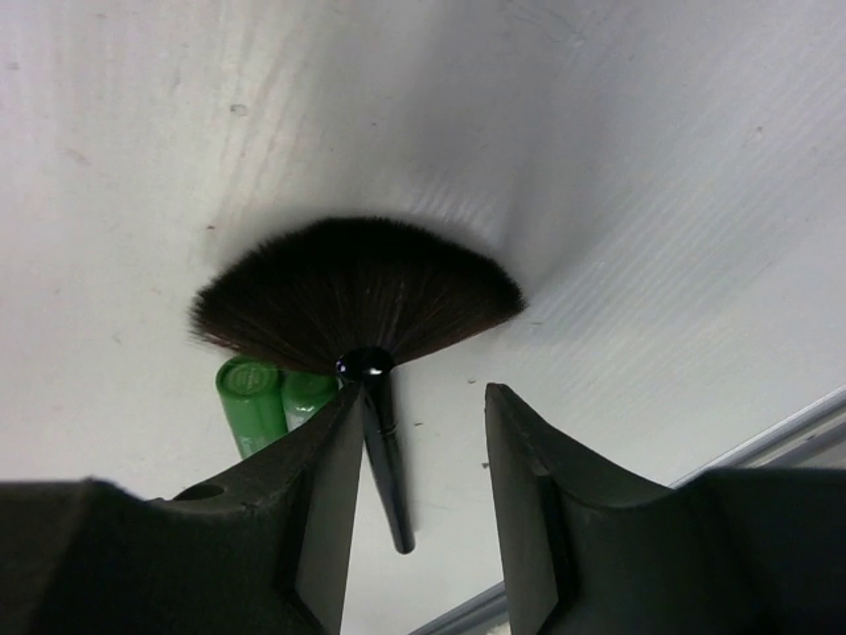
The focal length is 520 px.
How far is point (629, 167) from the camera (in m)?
0.116
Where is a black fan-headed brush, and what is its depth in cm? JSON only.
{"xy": [354, 307], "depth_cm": 13.4}
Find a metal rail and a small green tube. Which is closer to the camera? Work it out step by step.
Metal rail: at (793, 423), depth ~ 18.2 cm
Small green tube: at (251, 401), depth ~ 15.3 cm
Comparison: 15.3 < 18.2
Answer: small green tube
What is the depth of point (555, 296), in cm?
14.4
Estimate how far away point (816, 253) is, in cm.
13.0
